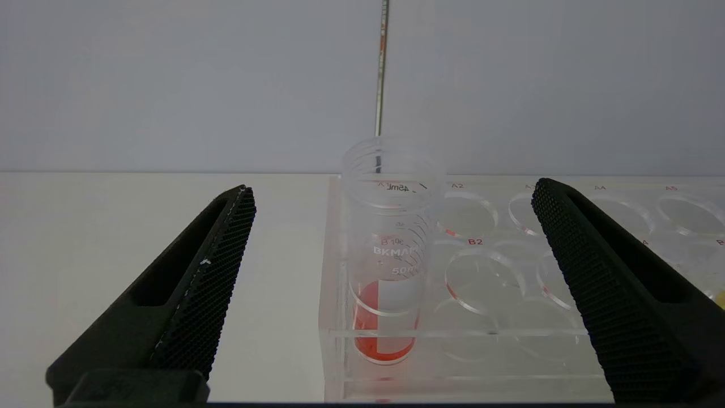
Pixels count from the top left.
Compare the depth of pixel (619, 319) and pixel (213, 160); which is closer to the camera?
pixel (619, 319)
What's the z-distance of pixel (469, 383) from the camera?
181 mm
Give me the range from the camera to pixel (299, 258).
237 mm
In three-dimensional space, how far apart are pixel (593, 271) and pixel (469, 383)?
115 mm
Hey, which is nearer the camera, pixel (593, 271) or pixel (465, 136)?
pixel (593, 271)
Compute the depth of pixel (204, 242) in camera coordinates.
97 mm
